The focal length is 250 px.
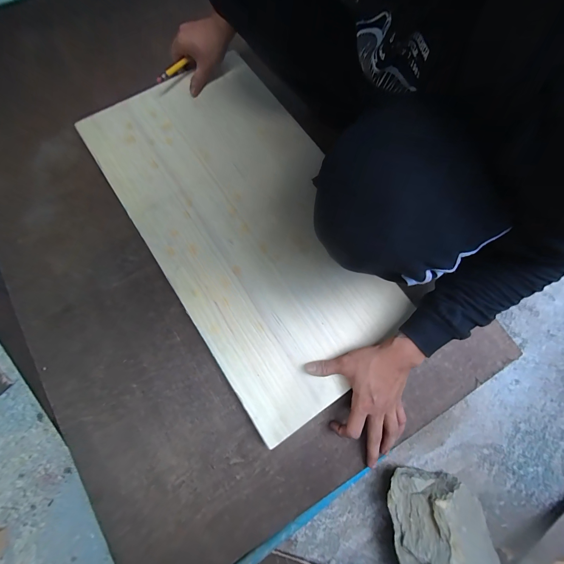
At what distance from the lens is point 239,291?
455 mm

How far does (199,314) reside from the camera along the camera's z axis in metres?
0.442

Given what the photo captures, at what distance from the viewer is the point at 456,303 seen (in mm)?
339

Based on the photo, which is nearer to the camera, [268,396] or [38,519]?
[268,396]

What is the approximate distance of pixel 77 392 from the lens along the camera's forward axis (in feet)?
1.395

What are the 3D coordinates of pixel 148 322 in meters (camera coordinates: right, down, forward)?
(-0.239, 0.073, 0.453)

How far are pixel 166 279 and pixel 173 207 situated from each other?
0.462 ft

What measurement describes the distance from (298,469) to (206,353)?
0.242 metres

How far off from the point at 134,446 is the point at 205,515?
0.154m

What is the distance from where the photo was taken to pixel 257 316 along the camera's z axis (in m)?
0.443

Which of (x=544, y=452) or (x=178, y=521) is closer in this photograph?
(x=178, y=521)

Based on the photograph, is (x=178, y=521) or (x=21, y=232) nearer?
(x=178, y=521)

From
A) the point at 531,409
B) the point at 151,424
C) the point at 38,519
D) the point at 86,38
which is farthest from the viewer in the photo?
the point at 86,38

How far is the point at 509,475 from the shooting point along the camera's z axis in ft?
1.620

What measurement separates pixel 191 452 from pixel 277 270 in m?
0.333

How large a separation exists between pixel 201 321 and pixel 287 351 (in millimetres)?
156

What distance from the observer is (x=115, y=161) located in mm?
507

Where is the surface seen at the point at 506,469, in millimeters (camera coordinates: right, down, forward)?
(439, 366, 496)

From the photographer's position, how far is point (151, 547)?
1.261 feet

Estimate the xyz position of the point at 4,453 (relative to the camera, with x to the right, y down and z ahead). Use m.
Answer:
(-0.531, 0.328, 0.486)

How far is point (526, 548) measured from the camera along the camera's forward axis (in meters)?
0.453

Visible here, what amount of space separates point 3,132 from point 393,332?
0.985 meters

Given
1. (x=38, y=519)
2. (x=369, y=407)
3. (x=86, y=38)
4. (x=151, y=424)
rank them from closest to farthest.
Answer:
(x=369, y=407) < (x=151, y=424) < (x=38, y=519) < (x=86, y=38)
